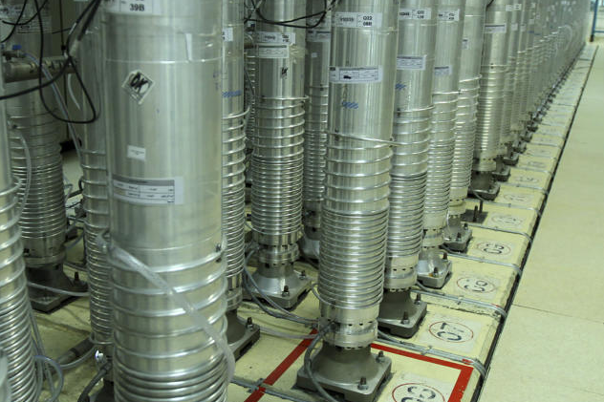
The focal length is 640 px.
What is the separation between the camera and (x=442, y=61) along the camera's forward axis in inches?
139

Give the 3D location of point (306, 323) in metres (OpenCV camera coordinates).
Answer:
(0.02, 0.63, 3.33)

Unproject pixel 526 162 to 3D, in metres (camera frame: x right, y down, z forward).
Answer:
(2.21, -0.38, 6.58)

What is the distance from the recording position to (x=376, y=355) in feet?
9.77

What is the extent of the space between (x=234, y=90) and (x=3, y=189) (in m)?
1.22

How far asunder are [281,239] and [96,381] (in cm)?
147

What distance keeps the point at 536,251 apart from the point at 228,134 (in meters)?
2.65

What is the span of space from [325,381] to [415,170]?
1088 millimetres

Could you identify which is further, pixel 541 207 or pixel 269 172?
pixel 541 207

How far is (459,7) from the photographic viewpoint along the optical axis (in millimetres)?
3477

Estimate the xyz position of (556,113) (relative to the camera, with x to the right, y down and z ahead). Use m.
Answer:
(3.51, -1.22, 9.20)

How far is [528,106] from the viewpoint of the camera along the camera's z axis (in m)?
7.40

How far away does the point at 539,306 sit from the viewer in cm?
373

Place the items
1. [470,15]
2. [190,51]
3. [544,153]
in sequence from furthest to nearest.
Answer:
[544,153] → [470,15] → [190,51]

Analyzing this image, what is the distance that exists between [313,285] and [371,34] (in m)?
1.58

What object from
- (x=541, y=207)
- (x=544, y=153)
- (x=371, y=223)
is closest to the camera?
(x=371, y=223)

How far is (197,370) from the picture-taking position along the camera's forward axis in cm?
156

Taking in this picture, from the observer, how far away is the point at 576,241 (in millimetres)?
4693

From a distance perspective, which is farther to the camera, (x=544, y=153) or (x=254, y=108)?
(x=544, y=153)

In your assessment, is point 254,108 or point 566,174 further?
point 566,174

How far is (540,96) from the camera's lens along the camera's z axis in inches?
343

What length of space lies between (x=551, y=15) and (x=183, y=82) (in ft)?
27.8

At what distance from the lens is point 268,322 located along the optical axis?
11.0ft
